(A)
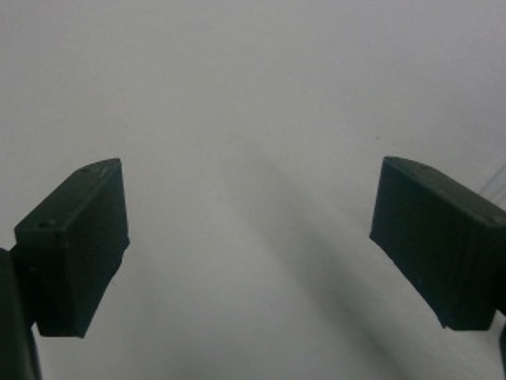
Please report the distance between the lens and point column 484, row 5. Close to 18.1 cm.
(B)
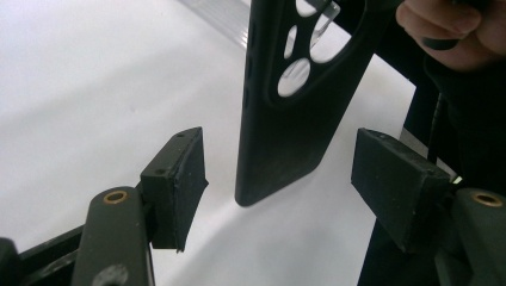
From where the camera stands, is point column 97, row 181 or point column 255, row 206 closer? Point column 97, row 181 is closer.
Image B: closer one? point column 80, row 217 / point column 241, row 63 Point column 80, row 217, it seems.
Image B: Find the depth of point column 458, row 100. Approximately 21.9 cm.
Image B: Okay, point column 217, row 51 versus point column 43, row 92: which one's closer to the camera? Pretty sure it's point column 43, row 92.
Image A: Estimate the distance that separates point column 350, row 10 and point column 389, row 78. The distance is about 5.1 cm.
